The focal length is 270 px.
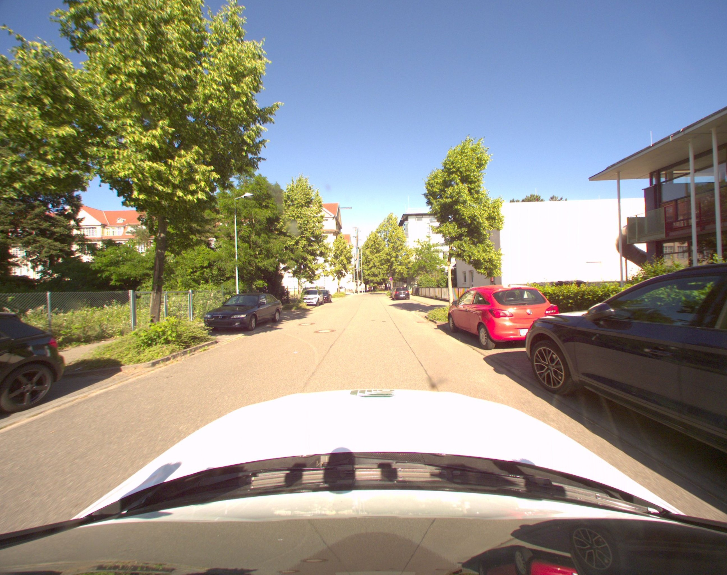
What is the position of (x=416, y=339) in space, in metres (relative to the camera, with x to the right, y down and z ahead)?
(1.35, 1.50, 7.67)

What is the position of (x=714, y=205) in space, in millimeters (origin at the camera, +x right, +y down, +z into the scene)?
(12742, -2916, 10021)

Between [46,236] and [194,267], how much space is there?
19.5 m

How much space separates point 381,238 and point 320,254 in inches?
886

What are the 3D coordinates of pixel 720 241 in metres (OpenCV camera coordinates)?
(15.27, -1.90, 11.79)

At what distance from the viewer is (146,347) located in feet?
21.3

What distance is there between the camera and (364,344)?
7169mm

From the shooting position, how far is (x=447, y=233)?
1168cm

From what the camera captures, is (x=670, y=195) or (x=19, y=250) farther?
(x=19, y=250)

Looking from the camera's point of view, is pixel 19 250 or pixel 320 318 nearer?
pixel 320 318

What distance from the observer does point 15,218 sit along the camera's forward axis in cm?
2218

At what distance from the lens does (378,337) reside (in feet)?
27.0

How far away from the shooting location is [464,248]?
11.6 meters

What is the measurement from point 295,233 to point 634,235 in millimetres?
19996

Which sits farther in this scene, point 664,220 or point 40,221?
point 40,221

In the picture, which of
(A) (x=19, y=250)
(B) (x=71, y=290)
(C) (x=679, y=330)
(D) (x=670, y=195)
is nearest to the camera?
(C) (x=679, y=330)

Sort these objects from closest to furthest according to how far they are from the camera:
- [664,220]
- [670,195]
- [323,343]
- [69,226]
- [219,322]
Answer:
1. [323,343]
2. [219,322]
3. [664,220]
4. [670,195]
5. [69,226]

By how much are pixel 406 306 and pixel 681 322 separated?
18030 millimetres

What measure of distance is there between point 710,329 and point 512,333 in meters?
4.12

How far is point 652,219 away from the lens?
12.8 m

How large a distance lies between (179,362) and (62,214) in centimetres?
3305

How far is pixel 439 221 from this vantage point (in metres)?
12.2

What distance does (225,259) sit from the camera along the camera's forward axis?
800 inches
